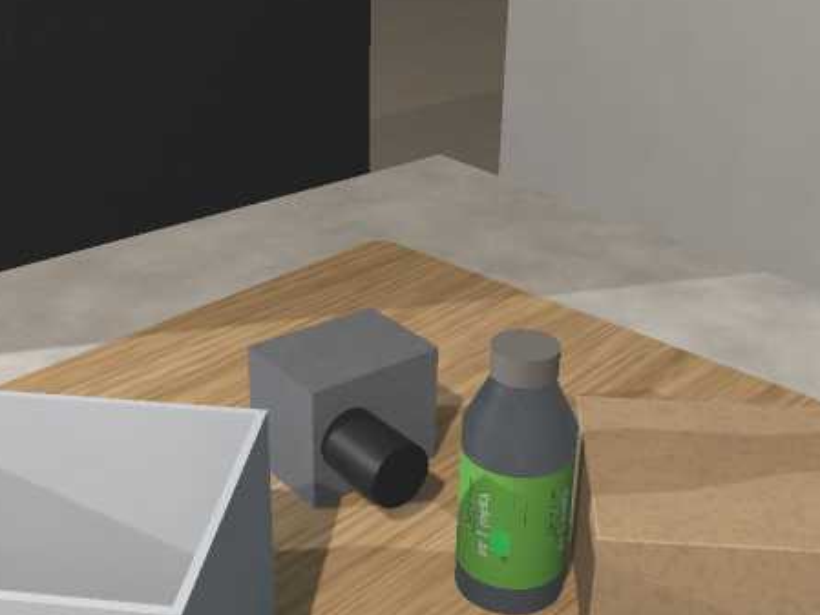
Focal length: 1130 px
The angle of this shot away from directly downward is 64 degrees.
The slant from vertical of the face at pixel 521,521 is 0 degrees.
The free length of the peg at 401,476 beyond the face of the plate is 0.043 meters.
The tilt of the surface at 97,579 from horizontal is 90 degrees.
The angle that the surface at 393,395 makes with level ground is 90 degrees.
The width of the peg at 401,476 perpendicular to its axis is 0.035 meters.
